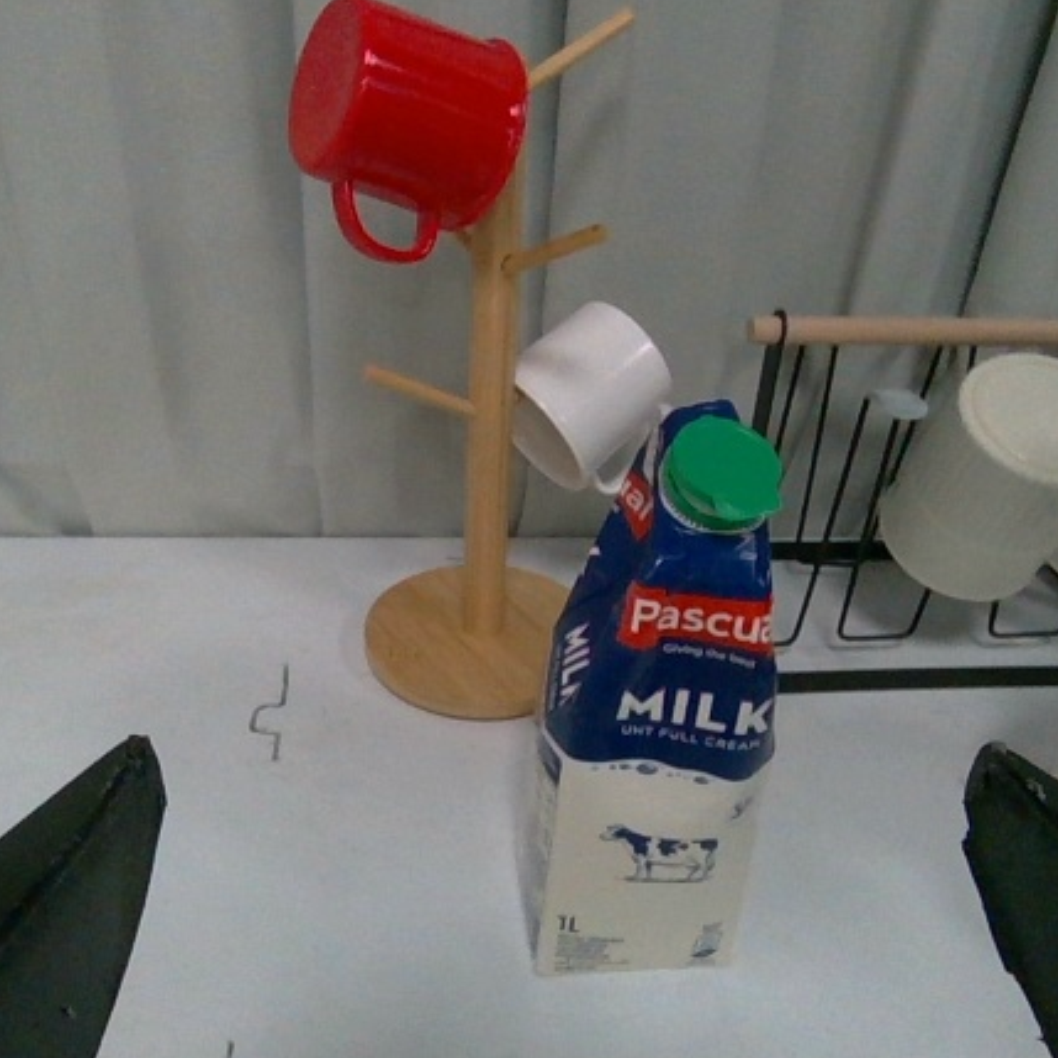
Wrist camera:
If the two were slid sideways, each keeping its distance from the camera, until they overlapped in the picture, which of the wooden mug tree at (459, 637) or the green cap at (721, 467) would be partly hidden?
the wooden mug tree
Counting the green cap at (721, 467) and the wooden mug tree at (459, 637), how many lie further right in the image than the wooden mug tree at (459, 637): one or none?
one
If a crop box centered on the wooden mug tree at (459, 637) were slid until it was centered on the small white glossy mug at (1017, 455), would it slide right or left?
right
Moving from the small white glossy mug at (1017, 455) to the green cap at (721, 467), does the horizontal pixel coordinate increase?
no
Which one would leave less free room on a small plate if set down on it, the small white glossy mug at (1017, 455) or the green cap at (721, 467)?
the small white glossy mug
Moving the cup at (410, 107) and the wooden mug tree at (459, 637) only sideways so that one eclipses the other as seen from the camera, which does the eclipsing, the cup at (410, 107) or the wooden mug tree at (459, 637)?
the cup
